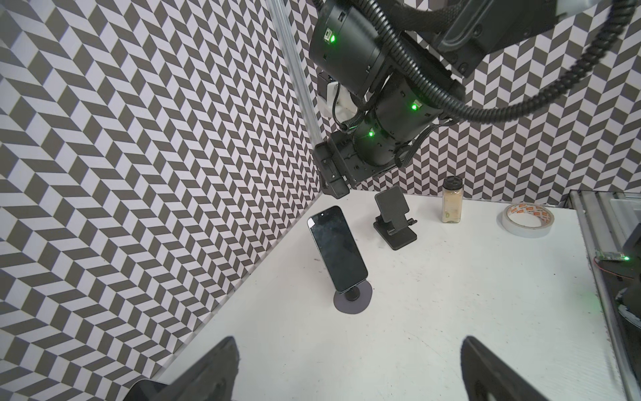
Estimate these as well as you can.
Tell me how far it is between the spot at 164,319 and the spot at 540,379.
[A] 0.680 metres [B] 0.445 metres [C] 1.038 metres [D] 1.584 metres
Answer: [A]
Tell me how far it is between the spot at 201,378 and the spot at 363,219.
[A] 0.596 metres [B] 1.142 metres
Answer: [A]
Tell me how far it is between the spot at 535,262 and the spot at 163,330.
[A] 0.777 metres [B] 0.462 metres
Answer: [A]
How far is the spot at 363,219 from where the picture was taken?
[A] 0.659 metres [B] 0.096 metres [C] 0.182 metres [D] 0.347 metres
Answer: [A]
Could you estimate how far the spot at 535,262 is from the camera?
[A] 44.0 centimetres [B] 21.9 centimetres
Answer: [A]
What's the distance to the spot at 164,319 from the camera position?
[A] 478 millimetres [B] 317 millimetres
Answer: [A]
